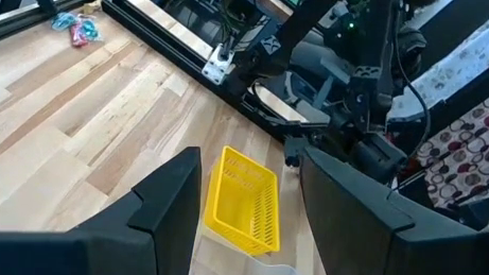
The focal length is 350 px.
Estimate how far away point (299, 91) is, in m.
2.130
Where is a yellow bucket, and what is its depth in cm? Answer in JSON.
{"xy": [241, 204], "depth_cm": 58.3}
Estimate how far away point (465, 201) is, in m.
2.274
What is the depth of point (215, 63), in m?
0.827
